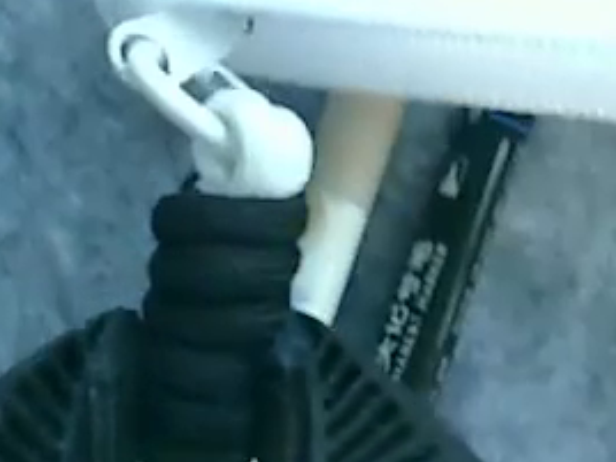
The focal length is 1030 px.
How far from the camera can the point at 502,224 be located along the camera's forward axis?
0.153 m

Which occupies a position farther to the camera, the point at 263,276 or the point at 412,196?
the point at 412,196

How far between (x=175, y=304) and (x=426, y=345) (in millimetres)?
40

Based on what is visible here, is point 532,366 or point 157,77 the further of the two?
point 532,366

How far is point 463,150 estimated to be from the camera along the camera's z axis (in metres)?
0.148

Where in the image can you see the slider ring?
[180, 83]

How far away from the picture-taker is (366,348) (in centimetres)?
15.2

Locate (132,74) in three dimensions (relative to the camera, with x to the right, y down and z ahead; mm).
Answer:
(-21, -19, 122)

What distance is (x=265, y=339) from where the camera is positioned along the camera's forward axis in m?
0.120

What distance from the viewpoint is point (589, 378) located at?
0.493 feet

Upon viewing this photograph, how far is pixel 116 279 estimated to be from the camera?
159 mm

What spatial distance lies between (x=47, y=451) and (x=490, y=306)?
7.3cm

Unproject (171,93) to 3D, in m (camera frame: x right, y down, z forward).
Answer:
(-0.016, -0.016, 0.120)

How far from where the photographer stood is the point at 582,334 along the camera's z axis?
0.495 feet

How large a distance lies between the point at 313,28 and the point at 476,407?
6.2 cm

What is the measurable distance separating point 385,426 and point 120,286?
66 mm

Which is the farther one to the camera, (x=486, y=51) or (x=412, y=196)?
(x=412, y=196)

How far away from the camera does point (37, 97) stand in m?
0.163
